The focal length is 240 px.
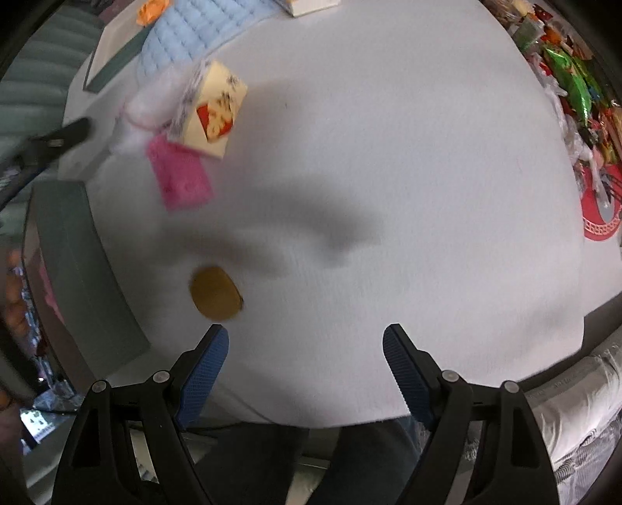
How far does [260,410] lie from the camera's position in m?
0.228

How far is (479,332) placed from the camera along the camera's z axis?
16.5cm

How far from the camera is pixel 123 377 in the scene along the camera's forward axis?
11.42 inches

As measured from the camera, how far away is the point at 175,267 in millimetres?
215

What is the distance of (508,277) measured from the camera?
0.151 meters

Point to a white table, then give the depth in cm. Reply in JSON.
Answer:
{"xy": [389, 155], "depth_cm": 15.7}

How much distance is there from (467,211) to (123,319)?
36.0 centimetres

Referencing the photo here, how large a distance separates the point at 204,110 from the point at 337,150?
0.104m

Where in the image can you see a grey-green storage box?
(86,272)

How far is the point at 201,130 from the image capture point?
14.3 centimetres

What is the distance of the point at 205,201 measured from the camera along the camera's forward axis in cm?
19.4

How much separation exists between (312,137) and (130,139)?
0.225m

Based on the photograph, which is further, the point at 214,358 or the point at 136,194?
the point at 136,194

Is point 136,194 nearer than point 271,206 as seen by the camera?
No

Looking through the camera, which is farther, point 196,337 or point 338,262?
point 196,337

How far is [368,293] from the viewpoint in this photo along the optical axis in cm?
18.0

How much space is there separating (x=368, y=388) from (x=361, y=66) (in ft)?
0.935

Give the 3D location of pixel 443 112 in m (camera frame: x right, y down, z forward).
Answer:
(0.110, -0.122, 0.139)

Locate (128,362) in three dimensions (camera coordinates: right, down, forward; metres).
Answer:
(-0.197, 0.108, 0.195)
